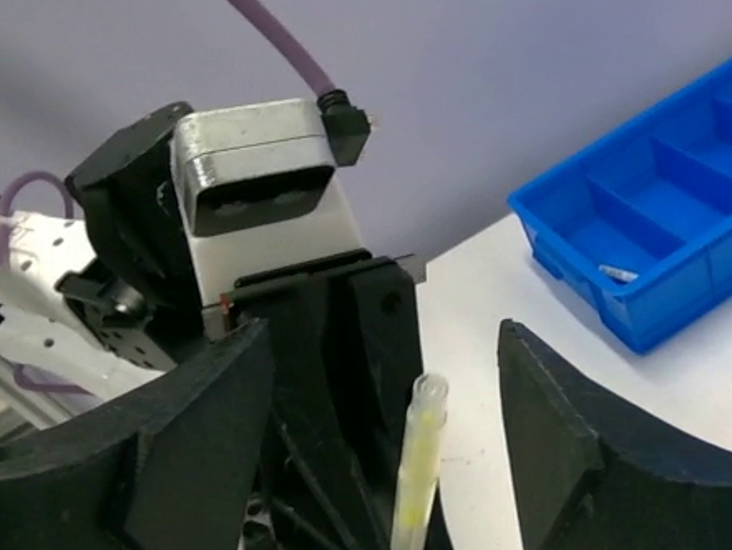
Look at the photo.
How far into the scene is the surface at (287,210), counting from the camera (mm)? That's 208 mm.
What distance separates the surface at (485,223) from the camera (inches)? It's roughly 32.5 in from the lens.
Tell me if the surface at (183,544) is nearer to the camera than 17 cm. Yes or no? yes
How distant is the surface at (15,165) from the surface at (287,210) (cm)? Somewhere around 54.3 cm.
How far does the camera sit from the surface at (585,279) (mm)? Roughly 551 mm.
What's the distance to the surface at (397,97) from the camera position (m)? The depth is 0.711 m.
